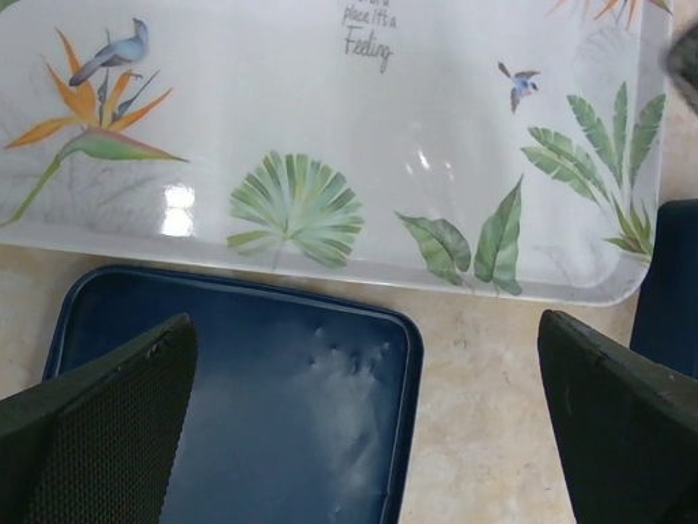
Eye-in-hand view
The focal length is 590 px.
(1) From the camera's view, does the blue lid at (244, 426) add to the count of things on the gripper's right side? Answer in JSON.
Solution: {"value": "no"}
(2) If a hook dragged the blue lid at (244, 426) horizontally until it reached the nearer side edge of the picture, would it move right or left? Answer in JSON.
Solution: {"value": "left"}
